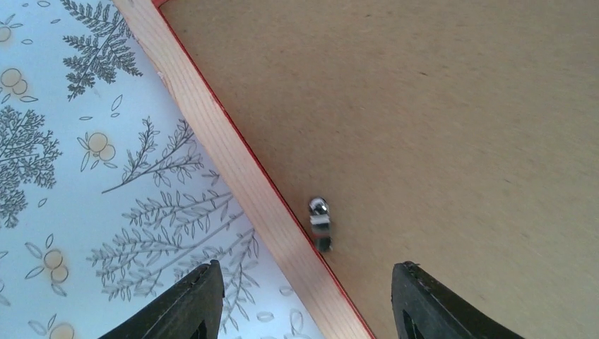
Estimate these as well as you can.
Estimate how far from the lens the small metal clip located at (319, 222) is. 13 centimeters
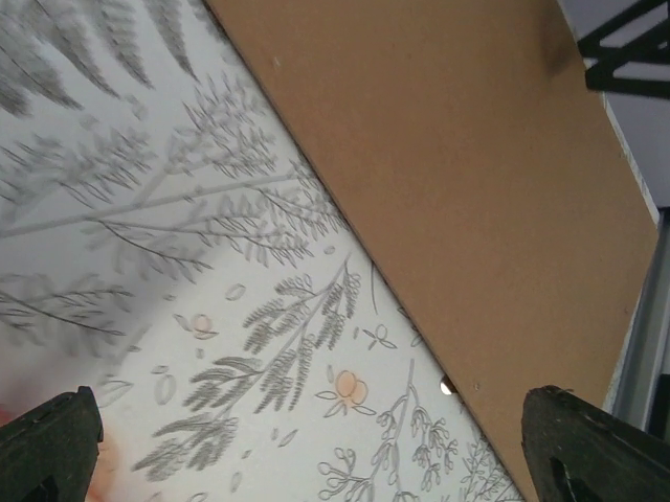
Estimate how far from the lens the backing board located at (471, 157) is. 26 centimeters
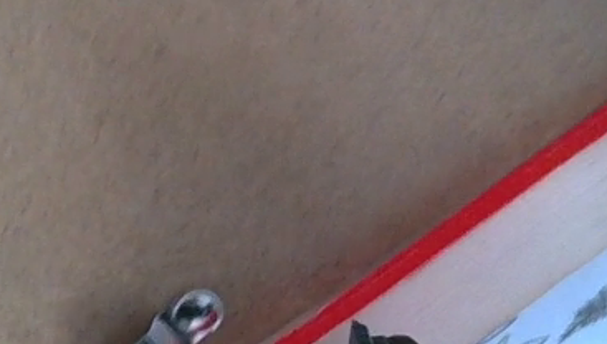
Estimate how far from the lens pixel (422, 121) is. 12 centimeters
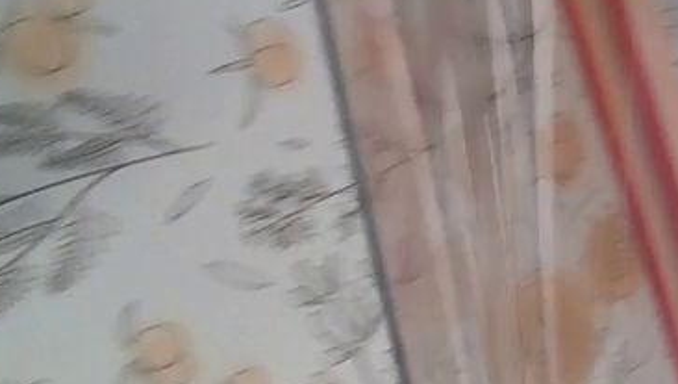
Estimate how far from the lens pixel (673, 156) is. 24 centimeters
